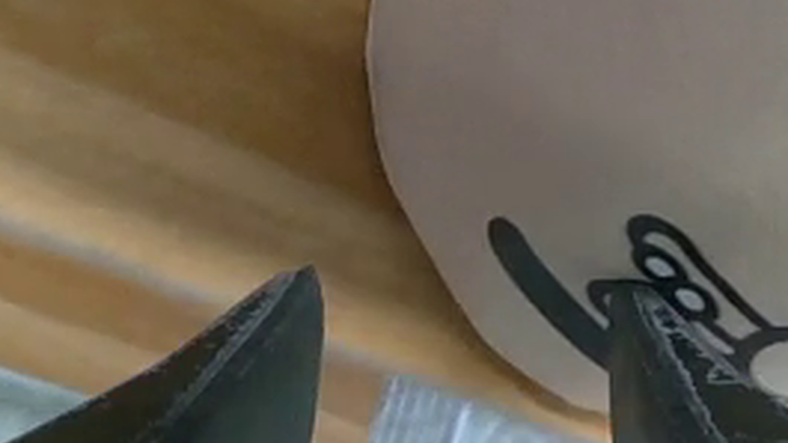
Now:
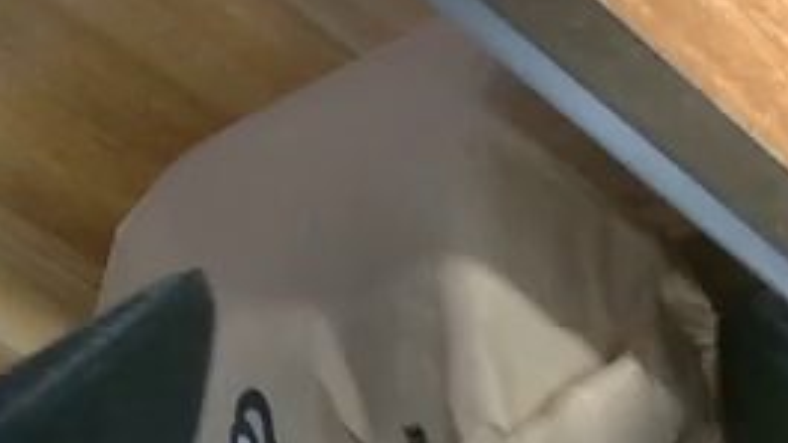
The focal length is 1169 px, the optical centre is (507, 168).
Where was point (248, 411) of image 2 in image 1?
moved
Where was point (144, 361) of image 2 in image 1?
on the gripper
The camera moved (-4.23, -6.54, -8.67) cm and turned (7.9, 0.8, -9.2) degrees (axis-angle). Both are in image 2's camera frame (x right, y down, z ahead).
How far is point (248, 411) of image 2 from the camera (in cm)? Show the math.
Same point in image 1: it moved, so can't triangulate
Estimated depth ≈ 16.5 cm
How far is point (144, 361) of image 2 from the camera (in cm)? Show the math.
Same point in image 1: it moves with the camera, so can't triangulate
Estimated depth ≈ 12.5 cm
